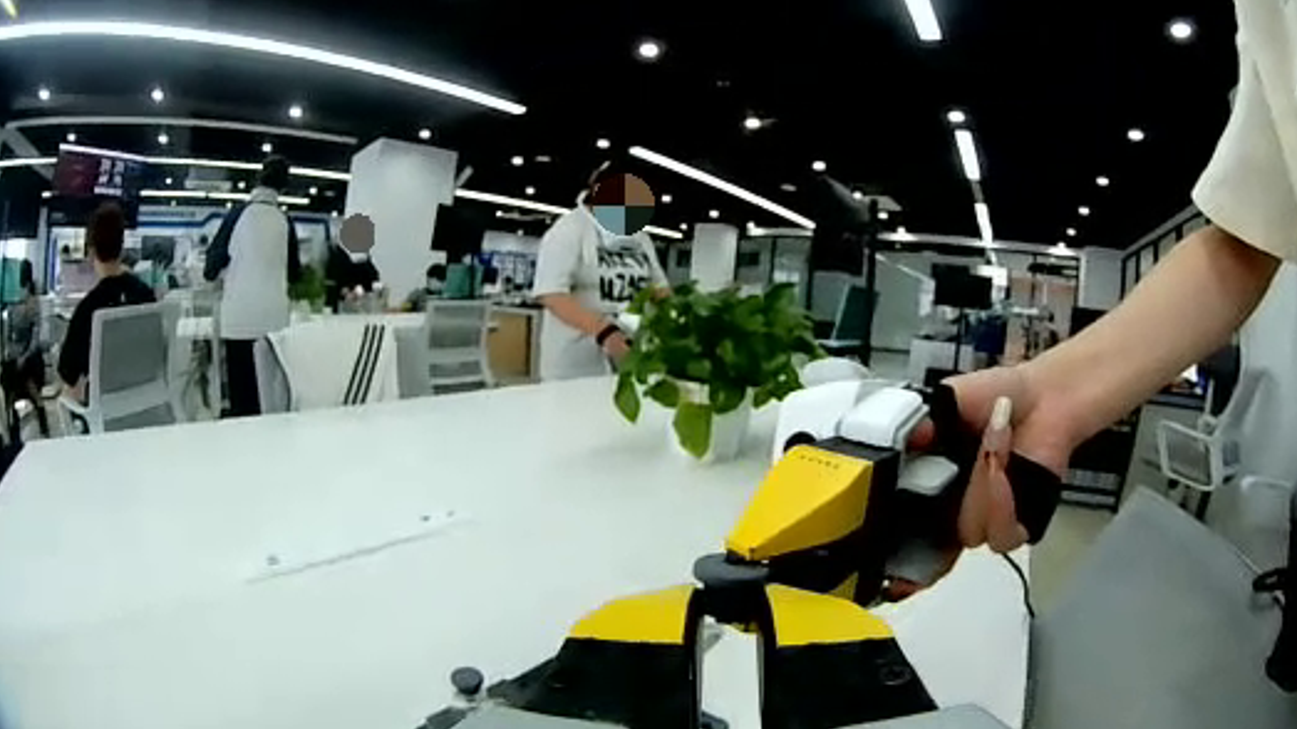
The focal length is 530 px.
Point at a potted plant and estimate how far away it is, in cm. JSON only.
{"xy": [712, 355], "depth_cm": 80.0}
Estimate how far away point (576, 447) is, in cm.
85.3
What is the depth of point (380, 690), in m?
0.249
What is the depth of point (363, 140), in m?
4.128
